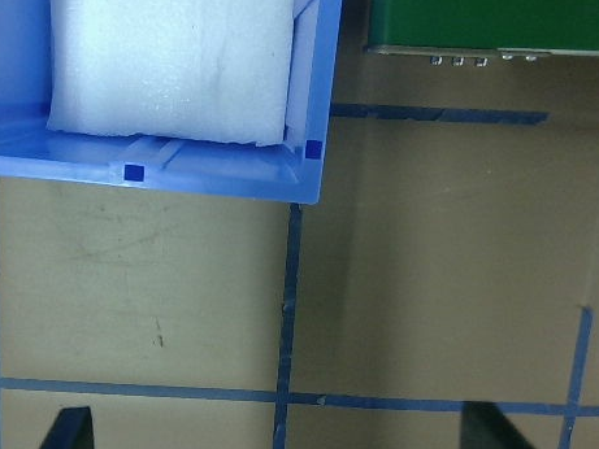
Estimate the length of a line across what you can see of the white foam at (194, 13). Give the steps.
Real size ≈ 16.1 cm
Edge pixels: (52, 6), (291, 18)
Size in pixels = √((291 − 52)² + (18 − 6)²) = 239 px
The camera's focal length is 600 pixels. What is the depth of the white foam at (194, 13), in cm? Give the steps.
Distance = focal length × real size ÷ size in pixels = 600 × 16.1 ÷ 239 = 40.4 cm
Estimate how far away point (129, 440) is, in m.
0.504
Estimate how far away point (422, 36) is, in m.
0.370
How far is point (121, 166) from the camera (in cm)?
32.0
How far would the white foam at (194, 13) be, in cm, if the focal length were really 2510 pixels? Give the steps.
Distance = focal length × real size ÷ size in pixels = 2510 × 16.1 ÷ 239 = 169.1 cm
